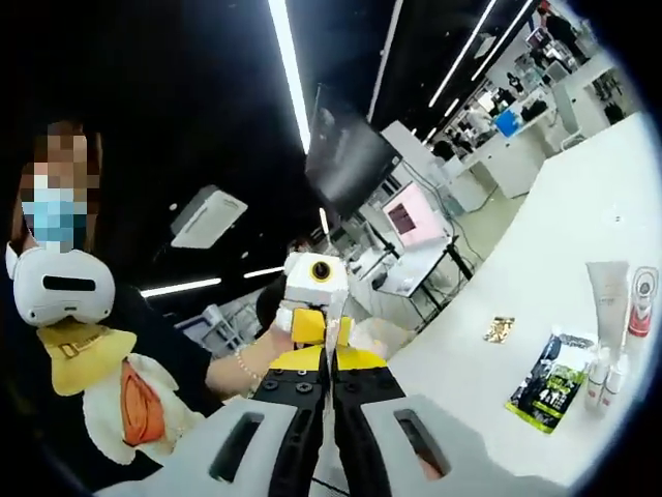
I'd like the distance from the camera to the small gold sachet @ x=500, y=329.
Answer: about 33.4 centimeters
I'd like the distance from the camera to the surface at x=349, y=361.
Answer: about 8.8 centimeters
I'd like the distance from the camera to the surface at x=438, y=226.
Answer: about 67.6 centimeters
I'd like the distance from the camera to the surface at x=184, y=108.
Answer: about 135.9 centimeters
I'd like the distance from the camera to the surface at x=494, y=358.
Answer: about 28.8 centimeters
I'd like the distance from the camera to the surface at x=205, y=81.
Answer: about 127.0 centimeters
